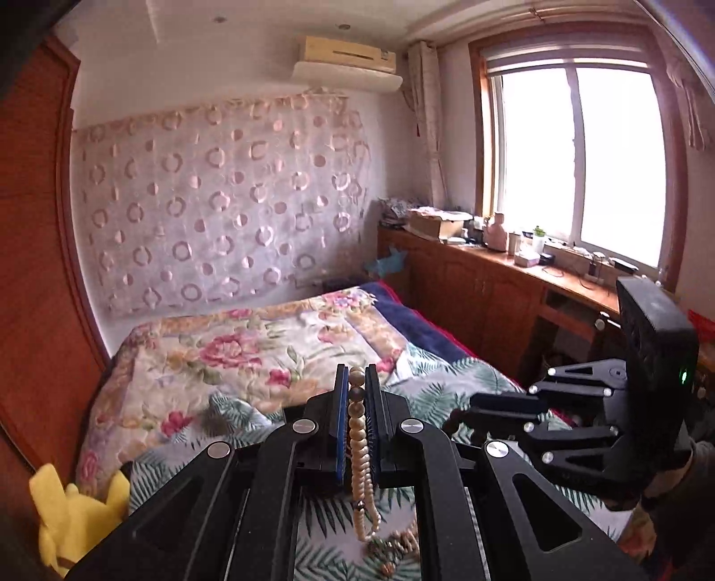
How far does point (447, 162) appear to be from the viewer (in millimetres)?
1935

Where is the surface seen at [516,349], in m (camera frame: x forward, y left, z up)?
(1.327, -0.883, -0.249)

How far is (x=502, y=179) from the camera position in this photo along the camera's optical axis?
167.6 centimetres

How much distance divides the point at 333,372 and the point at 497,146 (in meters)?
1.913

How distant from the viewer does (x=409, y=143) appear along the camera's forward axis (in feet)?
6.959

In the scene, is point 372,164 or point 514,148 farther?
point 372,164

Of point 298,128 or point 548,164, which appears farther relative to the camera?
point 298,128

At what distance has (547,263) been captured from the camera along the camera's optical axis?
1.308m

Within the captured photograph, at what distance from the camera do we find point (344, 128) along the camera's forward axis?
183.5 centimetres

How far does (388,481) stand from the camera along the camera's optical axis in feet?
0.222

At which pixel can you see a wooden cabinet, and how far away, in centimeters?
(491, 286), 141.4 centimeters

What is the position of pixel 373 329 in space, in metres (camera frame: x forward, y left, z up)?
(1.215, -0.075, -0.112)

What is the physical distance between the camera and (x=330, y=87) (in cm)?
165.2

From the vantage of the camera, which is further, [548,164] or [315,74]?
[315,74]

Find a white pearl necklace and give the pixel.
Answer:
[359,450]

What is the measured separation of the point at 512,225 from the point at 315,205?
1423 mm

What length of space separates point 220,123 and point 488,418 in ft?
6.938

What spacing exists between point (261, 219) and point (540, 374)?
214.5 cm

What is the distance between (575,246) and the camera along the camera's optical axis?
128.4 centimetres
